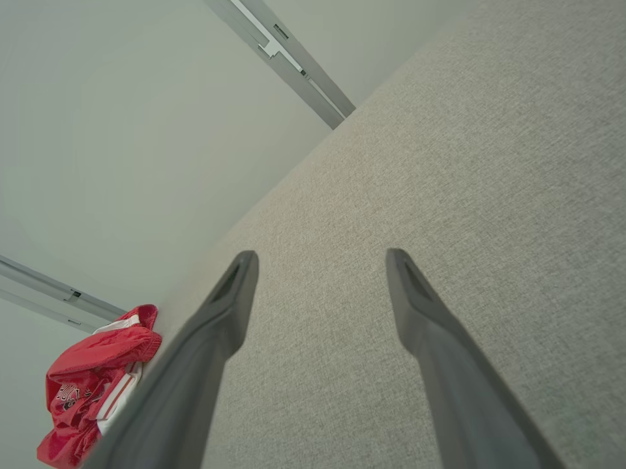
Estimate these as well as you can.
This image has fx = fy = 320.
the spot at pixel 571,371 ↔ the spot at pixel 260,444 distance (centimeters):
20.9
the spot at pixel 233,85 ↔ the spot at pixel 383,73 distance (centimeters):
33.5
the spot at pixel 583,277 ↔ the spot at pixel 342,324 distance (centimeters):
14.5
